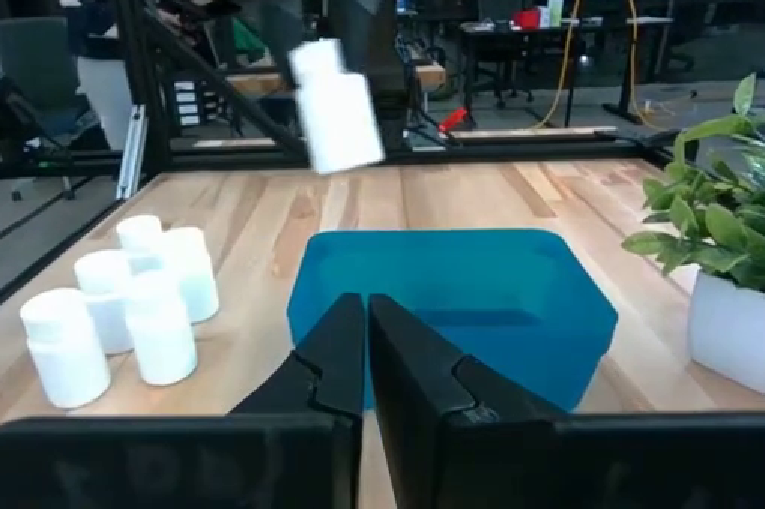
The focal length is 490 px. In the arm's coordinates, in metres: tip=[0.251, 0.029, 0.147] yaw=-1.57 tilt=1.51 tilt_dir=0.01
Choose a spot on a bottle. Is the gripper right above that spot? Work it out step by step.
Bottle: at (65, 349)
Where the gripper would land: below the image
Error right in the image ≈ -0.188 m
Error up in the image ≈ 0.158 m
Image right, in the arm's axes = (cos(yaw), sin(yaw)) = (cos(-1.57), sin(-1.57)) = (0.001, -1.000)
Image up, in the arm's axes = (-sin(yaw), cos(yaw)) = (1.000, 0.001)
Move = error right × image right + error up × image up = -0.188 × (0.001, -1.000) + 0.158 × (1.000, 0.001) = (0.158, 0.188) m
New position = tip + move = (0.251, 0.029) + (0.158, 0.188) = (0.409, 0.217) m
Length of the move = √(0.158² + 0.188²) = 0.246 m
Lined up (within 0.02 m)? 0.246 ≥ 0.02, so no
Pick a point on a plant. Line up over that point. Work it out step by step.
Plant: at (756, 236)
Where the gripper would land: below the image
Error right in the image ≈ 0.208 m
Error up in the image ≈ 0.141 m
Image right, in the arm's axes = (cos(yaw), sin(yaw)) = (cos(-1.57), sin(-1.57)) = (0.001, -1.000)
Image up, in the arm's axes = (-sin(yaw), cos(yaw)) = (1.000, 0.001)
Move = error right × image right + error up × image up = 0.208 × (0.001, -1.000) + 0.141 × (1.000, 0.001) = (0.141, -0.208) m
New position = tip + move = (0.251, 0.029) + (0.141, -0.208) = (0.392, -0.179) m
Length of the move = √(0.141² + (-0.208)²) = 0.251 m
Lined up already (within 0.02 m)? 0.251 ≥ 0.02, so no
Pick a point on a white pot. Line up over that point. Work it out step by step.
White pot: at (749, 329)
Where the gripper would land: below the image
Error right in the image ≈ 0.223 m
Error up in the image ≈ 0.146 m
Image right, in the arm's axes = (cos(yaw), sin(yaw)) = (cos(-1.57), sin(-1.57)) = (0.001, -1.000)
Image up, in the arm's axes = (-sin(yaw), cos(yaw)) = (1.000, 0.001)
Move = error right × image right + error up × image up = 0.223 × (0.001, -1.000) + 0.146 × (1.000, 0.001) = (0.146, -0.223) m
New position = tip + move = (0.251, 0.029) + (0.146, -0.223) = (0.397, -0.194) m
Length of the move = √(0.146² + (-0.223)²) = 0.267 m
Lined up already (within 0.02 m)? 0.267 ≥ 0.02, so no
